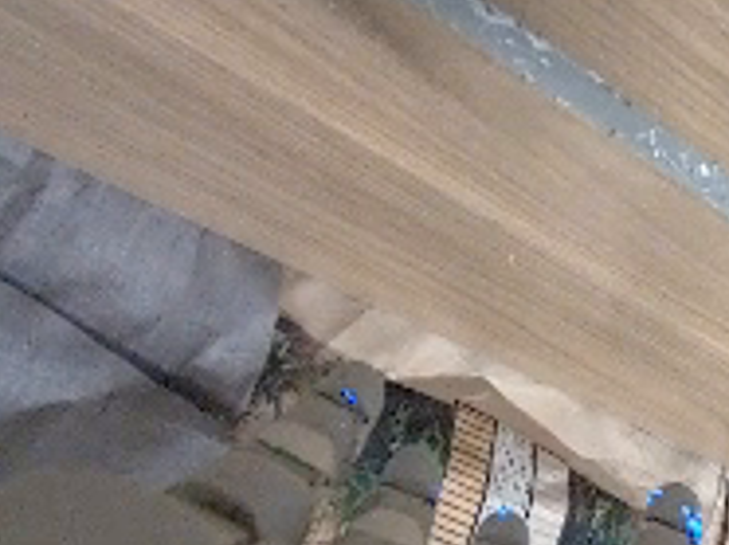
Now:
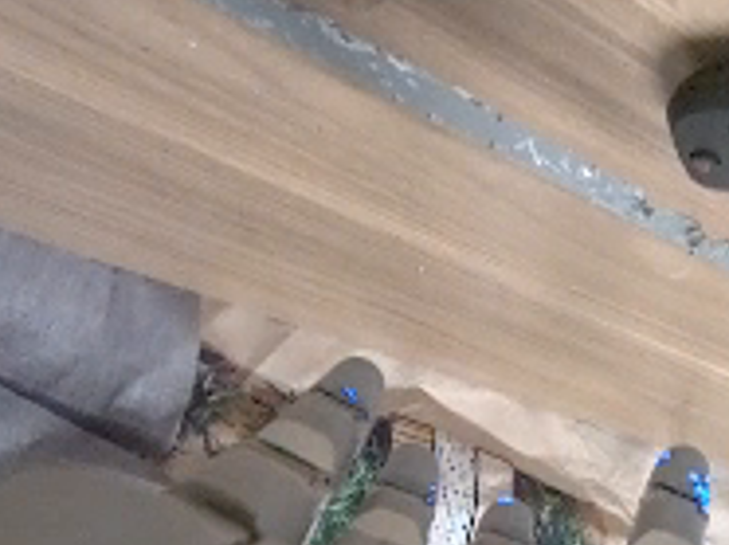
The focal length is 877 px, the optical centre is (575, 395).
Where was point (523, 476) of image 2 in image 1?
[578, 476]
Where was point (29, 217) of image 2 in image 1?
[130, 170]
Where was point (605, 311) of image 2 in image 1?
[690, 316]
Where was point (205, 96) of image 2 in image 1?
[333, 59]
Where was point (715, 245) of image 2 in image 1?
out of view
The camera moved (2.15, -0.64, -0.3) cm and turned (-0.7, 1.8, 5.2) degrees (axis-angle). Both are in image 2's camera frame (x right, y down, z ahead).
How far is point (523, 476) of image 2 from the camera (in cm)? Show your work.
Same point in image 1: (578, 476)
Lens distortion: small
Corrected for the turn = (578, 476) rotated by (0.7, -1.8, -5.2) degrees = (557, 466)
Parallax in x = 557 - 523 = 34 px
Pixels from centre = 557 - 575 = -18 px
Depth = (focal length * move right - pixels from centre * move ahead) / parallax = (877 * 2.15 - (-18) * (-0.3)) / 34 = (1885.55 - 5.4) / 34 = 1880.15 / 34 = 55.3 cm
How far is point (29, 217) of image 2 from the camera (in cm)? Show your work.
Same point in image 1: (130, 170)
Lens distortion: small, but non-square pixels can throw off triangulation
Estimated depth ~ 38.1 cm
